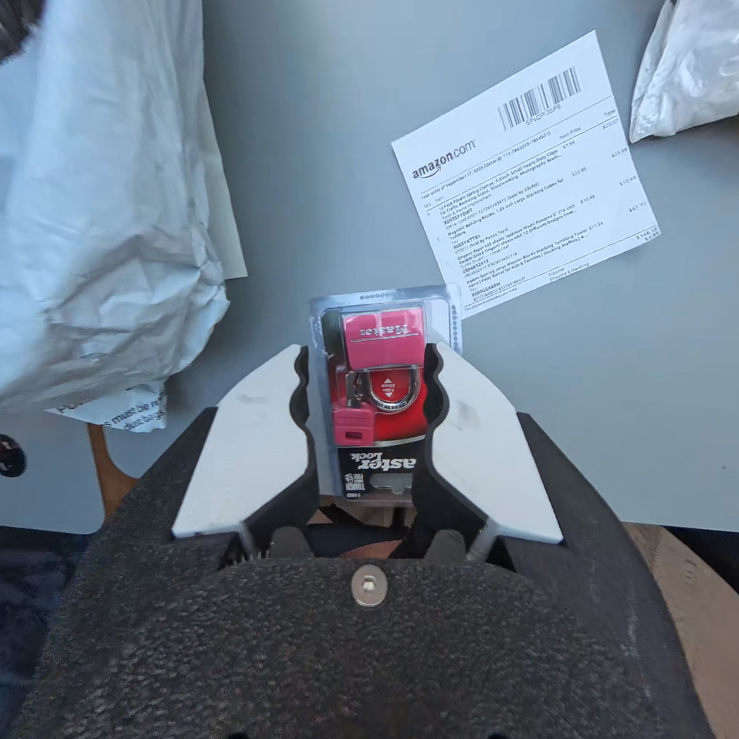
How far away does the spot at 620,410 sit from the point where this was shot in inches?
7.0 in
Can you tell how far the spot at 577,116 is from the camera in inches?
6.0 in
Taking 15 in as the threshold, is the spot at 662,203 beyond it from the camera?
no
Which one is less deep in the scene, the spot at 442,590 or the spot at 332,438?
the spot at 442,590
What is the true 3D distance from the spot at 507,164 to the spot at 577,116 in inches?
1.5 in
